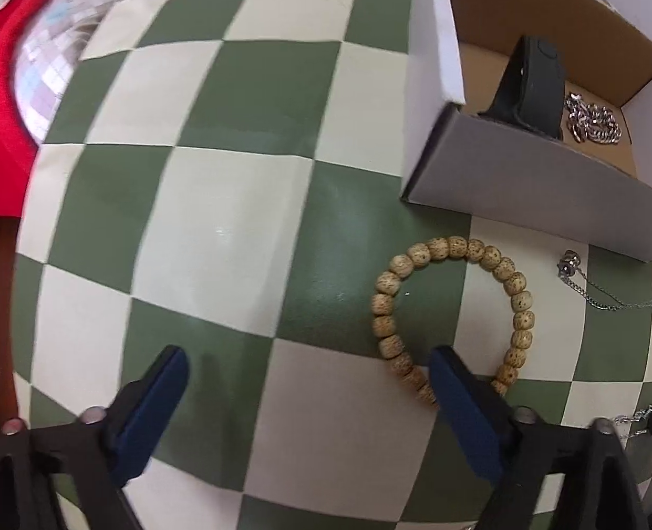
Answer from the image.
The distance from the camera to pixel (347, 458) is 0.120 metres.
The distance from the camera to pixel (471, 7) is 0.119 metres.
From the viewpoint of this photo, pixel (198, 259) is 0.134 metres away.
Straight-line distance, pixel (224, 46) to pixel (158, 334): 0.165 metres.
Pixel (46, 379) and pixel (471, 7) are 0.322 metres apart.
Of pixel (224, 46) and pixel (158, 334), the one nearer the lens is pixel (158, 334).
